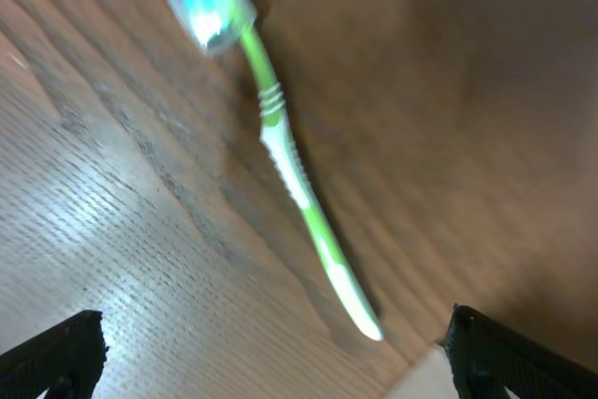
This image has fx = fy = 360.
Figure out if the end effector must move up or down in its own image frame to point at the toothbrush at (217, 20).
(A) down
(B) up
B

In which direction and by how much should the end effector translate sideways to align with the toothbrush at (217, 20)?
left: 1.8cm

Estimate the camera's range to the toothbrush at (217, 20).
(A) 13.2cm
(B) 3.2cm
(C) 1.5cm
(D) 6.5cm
A

